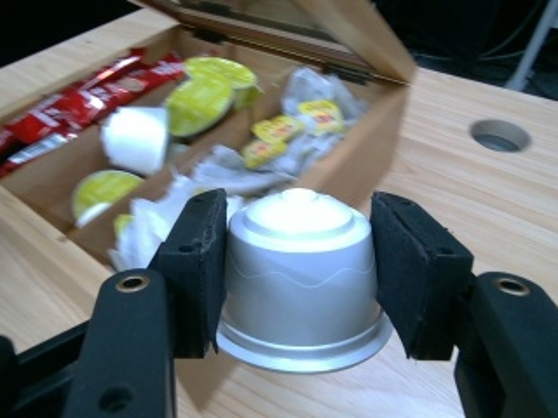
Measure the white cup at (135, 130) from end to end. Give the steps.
Real size ≈ 4.1 cm
Edge pixels: (135, 107), (135, 171)
Size in the image = 171 − 107 = 64 px
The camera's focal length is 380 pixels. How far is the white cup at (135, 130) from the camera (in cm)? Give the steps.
Depth = focal length × real size / size in the image = 380 × 4.1 / 64 = 24.3 cm
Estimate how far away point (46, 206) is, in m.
0.235
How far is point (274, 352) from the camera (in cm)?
8.0
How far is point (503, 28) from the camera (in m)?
1.572
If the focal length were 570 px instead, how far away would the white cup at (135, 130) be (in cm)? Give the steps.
Depth = focal length × real size / size in the image = 570 × 4.1 / 64 = 36.5 cm
